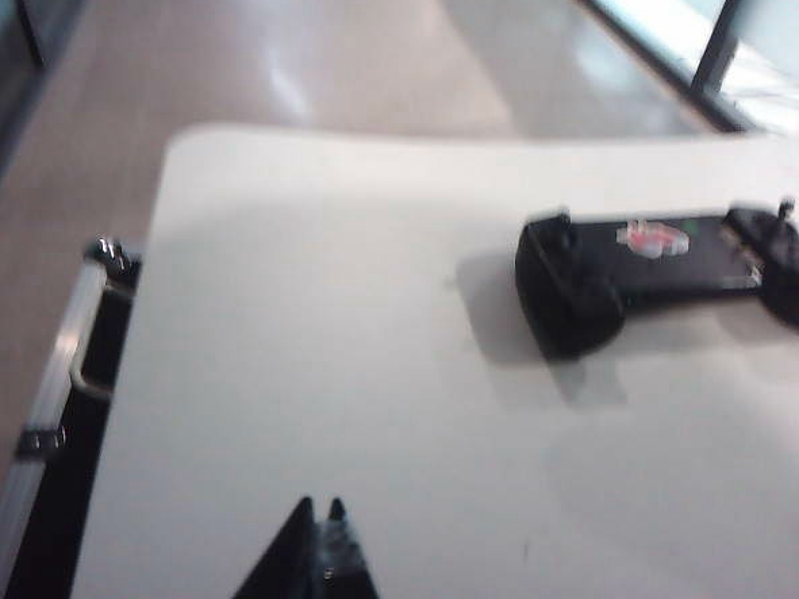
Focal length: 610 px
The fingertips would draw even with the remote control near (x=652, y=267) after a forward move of 313 millimeters.
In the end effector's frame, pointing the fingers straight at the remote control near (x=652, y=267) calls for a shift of 196 millimeters to the right and 121 millimeters down.
